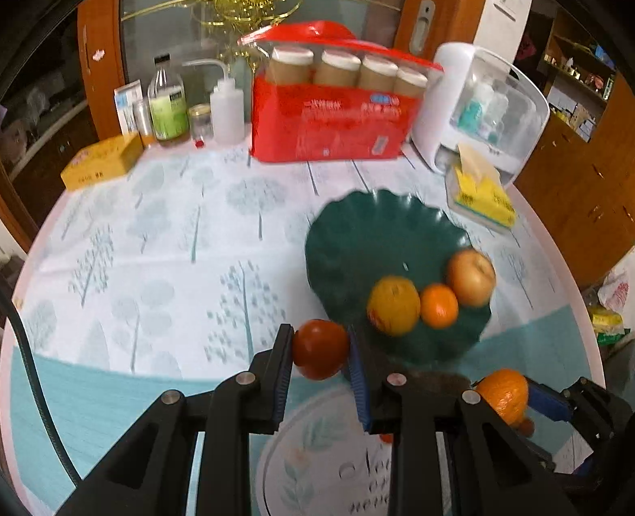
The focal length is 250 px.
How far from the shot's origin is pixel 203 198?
0.326m

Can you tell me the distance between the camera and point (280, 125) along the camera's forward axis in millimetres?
324

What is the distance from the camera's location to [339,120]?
33.9 cm

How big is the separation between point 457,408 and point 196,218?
1.097ft

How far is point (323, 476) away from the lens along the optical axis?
0.152 metres

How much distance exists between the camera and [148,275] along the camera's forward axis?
0.797 ft

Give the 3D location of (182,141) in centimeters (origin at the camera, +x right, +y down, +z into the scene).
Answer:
(-27.4, -24.0, 41.3)

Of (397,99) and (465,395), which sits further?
(397,99)

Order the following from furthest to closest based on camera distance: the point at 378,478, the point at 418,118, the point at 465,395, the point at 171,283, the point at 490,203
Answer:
1. the point at 418,118
2. the point at 490,203
3. the point at 171,283
4. the point at 378,478
5. the point at 465,395

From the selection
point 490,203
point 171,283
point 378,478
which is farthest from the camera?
point 490,203

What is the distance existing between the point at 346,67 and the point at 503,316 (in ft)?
1.340

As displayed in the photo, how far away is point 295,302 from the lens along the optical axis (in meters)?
0.251

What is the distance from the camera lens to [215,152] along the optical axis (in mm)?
404

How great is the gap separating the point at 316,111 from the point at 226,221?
0.657 feet

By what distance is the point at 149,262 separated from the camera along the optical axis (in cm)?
25.3

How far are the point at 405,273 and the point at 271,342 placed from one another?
17.2 centimetres

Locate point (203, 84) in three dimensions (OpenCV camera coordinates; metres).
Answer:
(-0.225, -0.349, 0.369)

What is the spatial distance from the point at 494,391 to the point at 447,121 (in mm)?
430

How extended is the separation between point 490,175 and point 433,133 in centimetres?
13.3

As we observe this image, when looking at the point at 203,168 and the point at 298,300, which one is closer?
the point at 298,300

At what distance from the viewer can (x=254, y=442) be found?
0.540 ft

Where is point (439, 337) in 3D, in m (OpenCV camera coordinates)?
(0.132, 0.084, 0.236)

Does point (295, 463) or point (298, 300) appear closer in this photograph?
point (295, 463)
